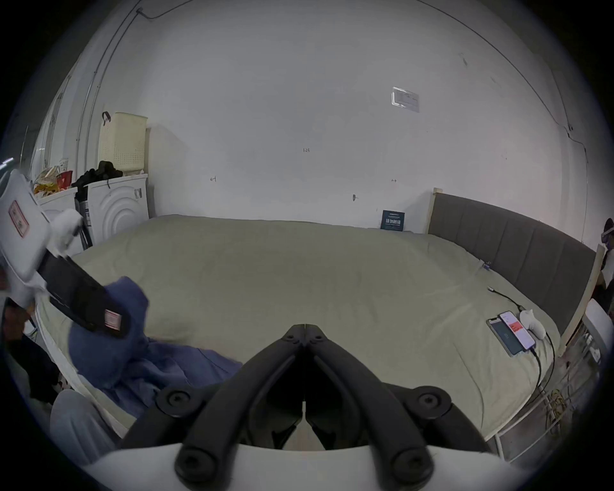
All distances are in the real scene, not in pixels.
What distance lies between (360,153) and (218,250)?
101.0 centimetres

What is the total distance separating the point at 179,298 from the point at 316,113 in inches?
47.37

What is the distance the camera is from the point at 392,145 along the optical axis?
3.336 feet

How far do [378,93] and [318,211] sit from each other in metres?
0.952

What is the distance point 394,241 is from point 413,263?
0.894 ft

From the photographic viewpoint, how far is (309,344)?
83 mm

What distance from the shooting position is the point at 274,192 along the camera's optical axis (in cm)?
115.1

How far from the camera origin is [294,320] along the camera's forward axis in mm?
347

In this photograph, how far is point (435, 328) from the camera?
0.319 m

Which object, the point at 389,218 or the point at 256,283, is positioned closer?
the point at 256,283

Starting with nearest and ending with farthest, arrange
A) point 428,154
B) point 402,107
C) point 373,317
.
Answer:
point 373,317 < point 402,107 < point 428,154

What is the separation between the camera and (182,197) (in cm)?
116.0

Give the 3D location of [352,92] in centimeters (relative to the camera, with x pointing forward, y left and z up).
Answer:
(89.6, -30.0, 101.6)

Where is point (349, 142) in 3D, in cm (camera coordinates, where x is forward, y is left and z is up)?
(102.7, -26.9, 66.2)

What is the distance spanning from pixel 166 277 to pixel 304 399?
1.722 ft

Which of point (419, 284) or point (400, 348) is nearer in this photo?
point (400, 348)

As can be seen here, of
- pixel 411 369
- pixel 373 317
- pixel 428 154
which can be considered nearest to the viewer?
pixel 411 369

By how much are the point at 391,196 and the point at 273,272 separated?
1.010 metres

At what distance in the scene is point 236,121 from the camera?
0.980 metres

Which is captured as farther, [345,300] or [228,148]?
[228,148]

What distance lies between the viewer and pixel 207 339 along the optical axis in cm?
27.3

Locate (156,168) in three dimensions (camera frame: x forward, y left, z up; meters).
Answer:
(1.068, 1.238, 0.637)

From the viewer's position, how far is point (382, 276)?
0.532m
